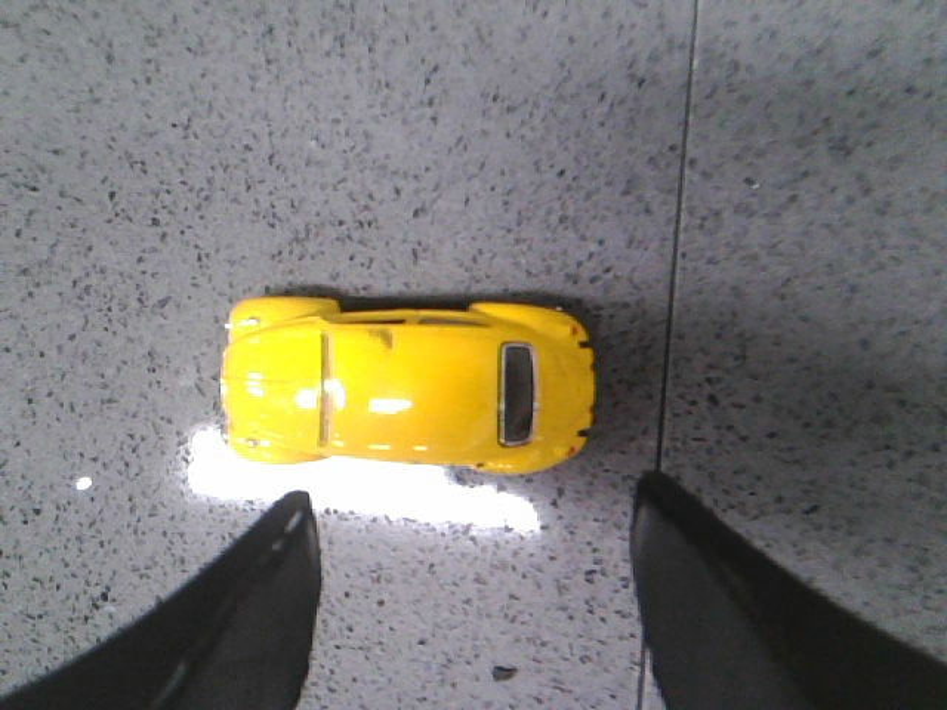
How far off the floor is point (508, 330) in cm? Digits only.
2.8
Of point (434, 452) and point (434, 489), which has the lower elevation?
point (434, 489)
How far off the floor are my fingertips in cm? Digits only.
10.1
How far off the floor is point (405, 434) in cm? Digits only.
3.7
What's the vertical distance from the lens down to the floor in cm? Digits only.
21.7
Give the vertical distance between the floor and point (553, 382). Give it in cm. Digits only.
2.5
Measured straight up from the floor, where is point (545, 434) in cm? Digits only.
2.6
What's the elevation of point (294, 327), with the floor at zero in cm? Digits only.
2.6
